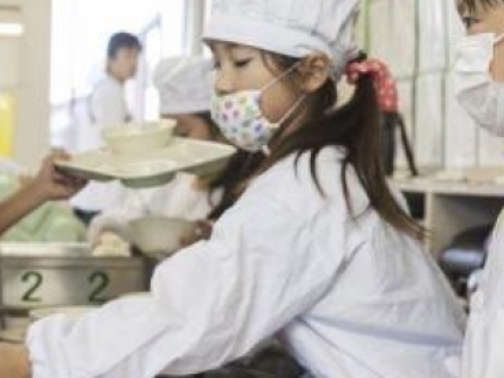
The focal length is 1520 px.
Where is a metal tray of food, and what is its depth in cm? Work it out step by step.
Position in the image: (151, 163)
Edge pixels: (62, 170), (233, 154)
Span in the image = √((233 - 62)² + (170 - 154)²) = 172 px
True span ≈ 29.4 cm
Depth = focal length × true span / span in the image = 1520 × 29.4 / 172 = 259.8 cm
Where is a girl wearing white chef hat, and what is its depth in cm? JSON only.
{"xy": [277, 241], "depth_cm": 190.9}
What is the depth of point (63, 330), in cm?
186.3
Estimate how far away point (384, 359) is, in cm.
197.7
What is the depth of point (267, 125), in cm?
213.0
